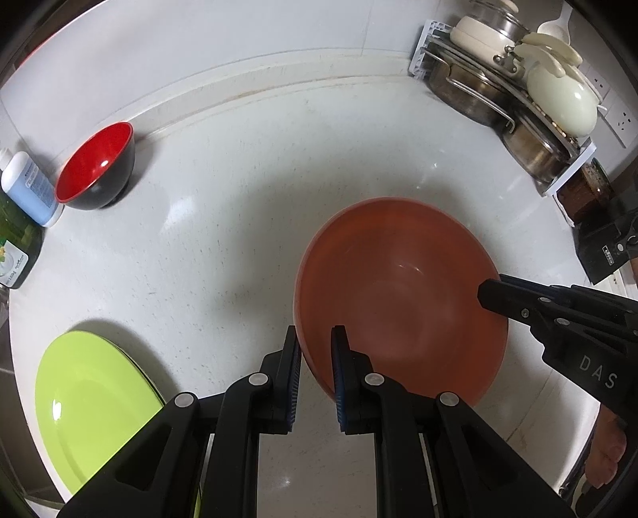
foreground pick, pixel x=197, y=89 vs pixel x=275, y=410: pixel x=275, y=410
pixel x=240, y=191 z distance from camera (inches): 9
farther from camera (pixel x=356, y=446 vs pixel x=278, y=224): pixel x=278, y=224
